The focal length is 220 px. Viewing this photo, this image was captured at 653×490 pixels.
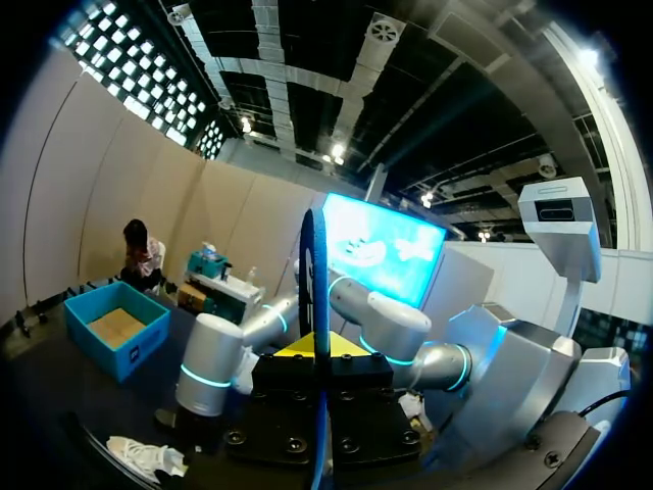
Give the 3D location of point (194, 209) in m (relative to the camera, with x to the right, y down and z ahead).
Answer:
(-1.700, -0.526, 2.416)

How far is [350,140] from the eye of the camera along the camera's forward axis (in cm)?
545.8

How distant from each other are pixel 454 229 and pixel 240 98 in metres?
8.68

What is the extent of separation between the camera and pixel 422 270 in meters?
1.53

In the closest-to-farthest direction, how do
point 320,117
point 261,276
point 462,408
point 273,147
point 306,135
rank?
point 462,408 → point 261,276 → point 320,117 → point 306,135 → point 273,147

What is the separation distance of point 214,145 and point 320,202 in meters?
6.32

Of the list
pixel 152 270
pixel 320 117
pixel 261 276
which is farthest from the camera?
pixel 320 117

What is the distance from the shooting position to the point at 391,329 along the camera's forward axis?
341mm

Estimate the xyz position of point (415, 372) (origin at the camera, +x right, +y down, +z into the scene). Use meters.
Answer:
(0.182, 0.244, 0.354)

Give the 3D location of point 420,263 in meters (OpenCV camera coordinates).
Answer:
(0.735, 0.105, 1.536)

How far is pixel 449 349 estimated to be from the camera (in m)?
0.40

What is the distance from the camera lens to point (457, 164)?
4.44 meters

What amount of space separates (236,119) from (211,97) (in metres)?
1.29

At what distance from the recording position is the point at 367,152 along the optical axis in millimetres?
5911

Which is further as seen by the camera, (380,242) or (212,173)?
(212,173)

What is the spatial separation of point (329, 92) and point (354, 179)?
3.64 m

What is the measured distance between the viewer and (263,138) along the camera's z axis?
21.778ft

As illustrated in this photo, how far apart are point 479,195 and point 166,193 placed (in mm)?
7408

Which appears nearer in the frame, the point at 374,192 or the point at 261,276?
the point at 261,276

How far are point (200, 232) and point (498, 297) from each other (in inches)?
147.52

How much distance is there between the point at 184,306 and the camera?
170.6cm

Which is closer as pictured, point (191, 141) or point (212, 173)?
point (212, 173)

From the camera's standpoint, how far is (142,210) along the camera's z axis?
1776 millimetres
